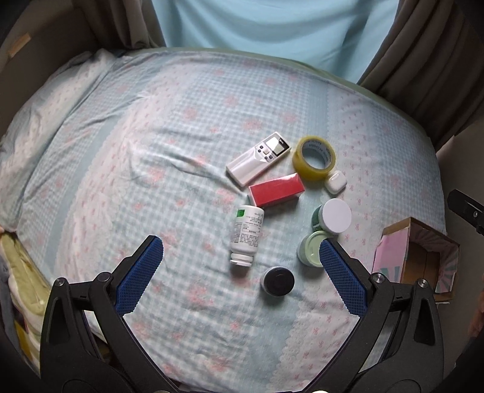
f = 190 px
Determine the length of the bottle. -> Roughly 4.2 in
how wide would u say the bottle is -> Roughly 1.9 in
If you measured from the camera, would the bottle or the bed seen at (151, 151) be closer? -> The bottle
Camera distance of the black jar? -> Roughly 11.0 in
